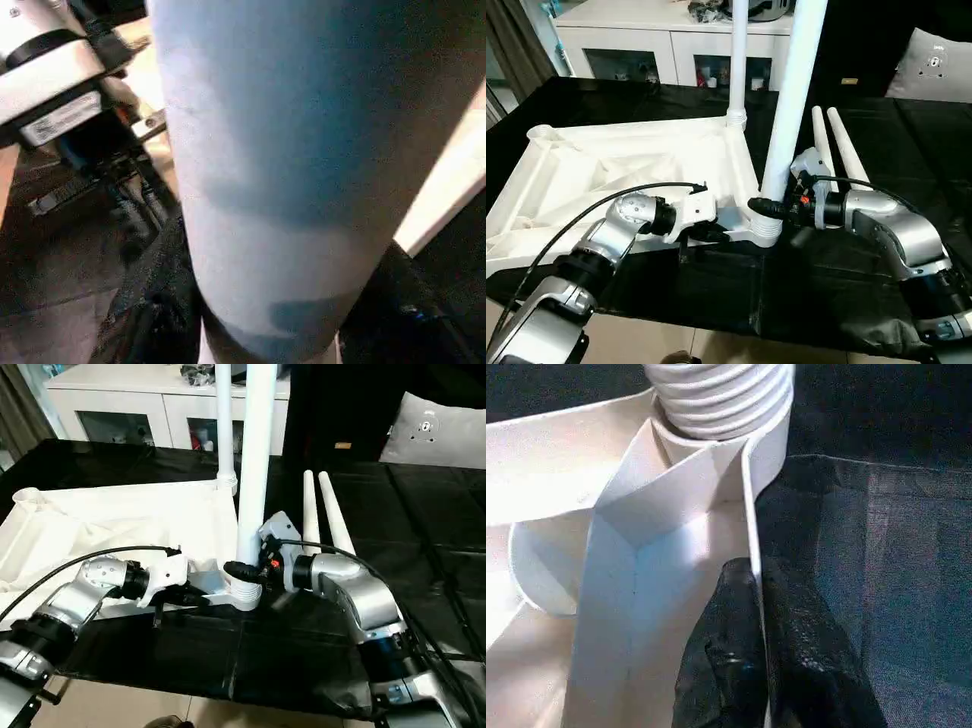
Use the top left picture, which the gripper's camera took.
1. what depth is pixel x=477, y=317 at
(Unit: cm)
Approx. 21.7 centimeters.
